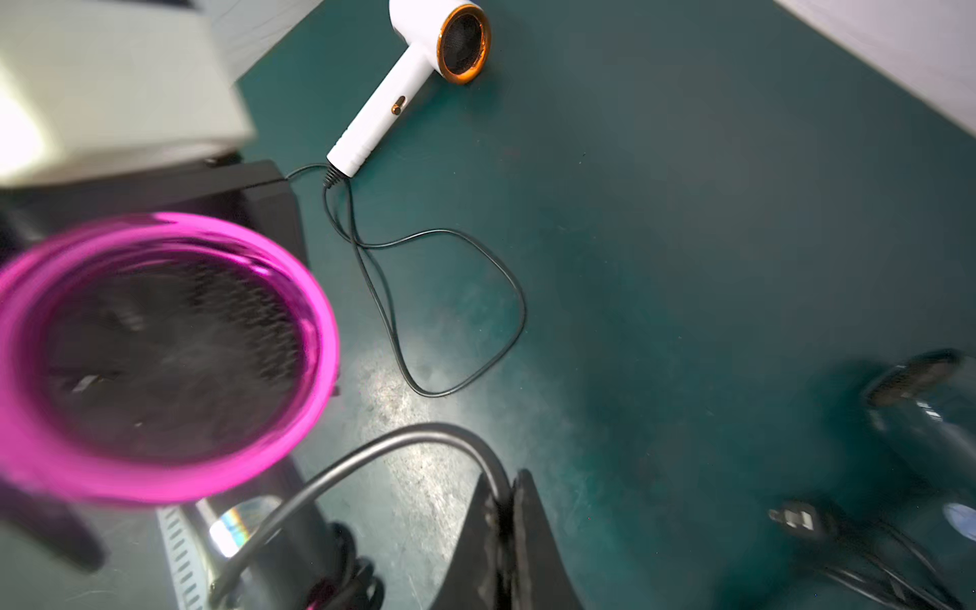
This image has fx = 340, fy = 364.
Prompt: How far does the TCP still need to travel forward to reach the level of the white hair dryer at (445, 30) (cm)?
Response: 39 cm

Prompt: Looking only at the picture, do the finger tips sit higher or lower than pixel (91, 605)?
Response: higher

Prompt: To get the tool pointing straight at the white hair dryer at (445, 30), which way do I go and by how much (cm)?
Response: 6 cm left and 16 cm up

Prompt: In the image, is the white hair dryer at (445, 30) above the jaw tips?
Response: yes

